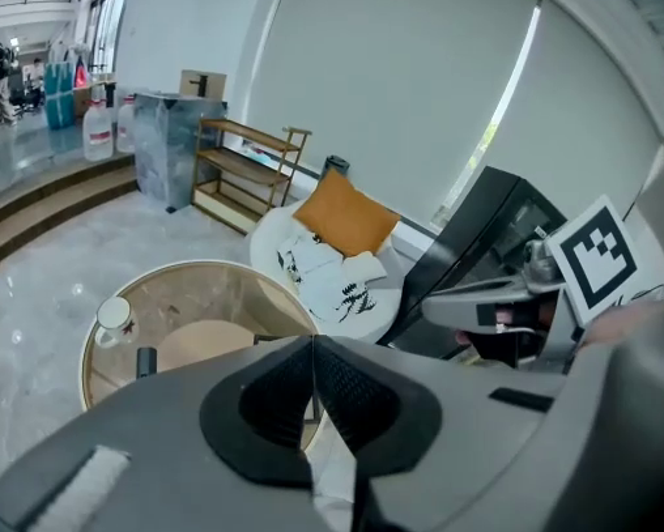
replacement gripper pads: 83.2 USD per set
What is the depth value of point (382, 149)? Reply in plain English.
The scene depth at point (382, 149) is 122 cm.
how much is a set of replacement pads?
83.2 USD
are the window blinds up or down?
Pulled down
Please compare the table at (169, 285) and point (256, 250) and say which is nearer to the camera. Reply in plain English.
For the table at (169, 285) versus point (256, 250), closer to the camera is the table at (169, 285).
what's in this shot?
A wide-angle gripper view of a lounge area with a round glass-top table, a white seat with an orange cushion, a tiered shelf cart and a second gripper with a black-and-white marker on the right.
